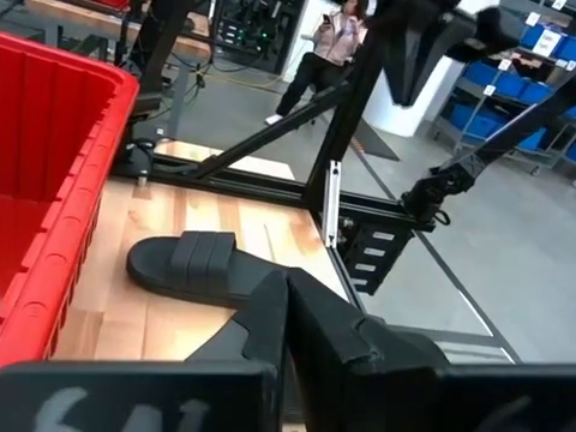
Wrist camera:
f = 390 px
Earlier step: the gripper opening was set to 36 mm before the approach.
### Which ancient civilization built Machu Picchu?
The Inca

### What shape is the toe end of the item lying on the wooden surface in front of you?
Rounded

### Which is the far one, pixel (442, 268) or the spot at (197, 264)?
pixel (442, 268)

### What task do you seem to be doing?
Picking up a sandal

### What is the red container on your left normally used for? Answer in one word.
Storage

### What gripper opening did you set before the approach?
36 mm

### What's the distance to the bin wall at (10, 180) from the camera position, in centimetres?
about 47.4 centimetres

